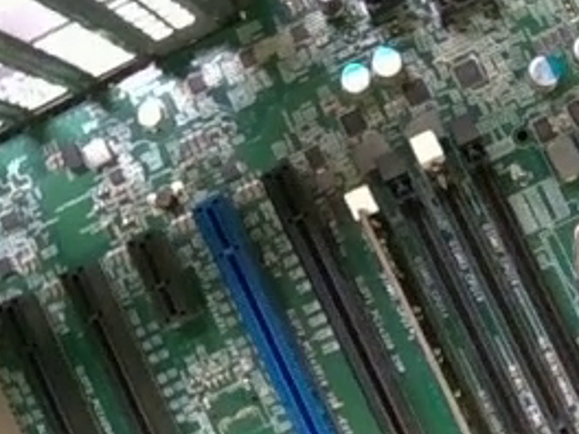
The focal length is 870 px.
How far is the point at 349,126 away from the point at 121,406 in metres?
0.10

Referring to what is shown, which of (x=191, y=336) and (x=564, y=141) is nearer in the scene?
(x=564, y=141)

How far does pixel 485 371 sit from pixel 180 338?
0.274ft

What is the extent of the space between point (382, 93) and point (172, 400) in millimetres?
102

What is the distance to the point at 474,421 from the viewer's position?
0.740 feet

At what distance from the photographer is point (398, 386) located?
0.742ft

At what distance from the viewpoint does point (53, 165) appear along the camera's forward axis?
9.79 inches

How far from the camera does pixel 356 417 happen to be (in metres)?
0.23

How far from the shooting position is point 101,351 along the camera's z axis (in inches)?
9.31

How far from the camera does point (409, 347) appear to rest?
0.23 meters

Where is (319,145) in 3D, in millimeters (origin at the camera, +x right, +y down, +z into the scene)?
(8, -19, 236)

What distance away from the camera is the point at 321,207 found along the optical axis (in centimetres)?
23.5

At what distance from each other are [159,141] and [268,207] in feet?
0.12

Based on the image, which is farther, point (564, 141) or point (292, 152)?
point (292, 152)

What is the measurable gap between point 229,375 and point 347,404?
0.03 meters

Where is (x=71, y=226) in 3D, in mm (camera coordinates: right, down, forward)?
(-60, 3, 248)

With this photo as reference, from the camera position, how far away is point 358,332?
0.731ft

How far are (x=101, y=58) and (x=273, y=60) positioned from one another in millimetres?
45

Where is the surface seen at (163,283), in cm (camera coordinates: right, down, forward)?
(-3.3, 1.7, 23.1)

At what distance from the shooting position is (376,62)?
225 mm
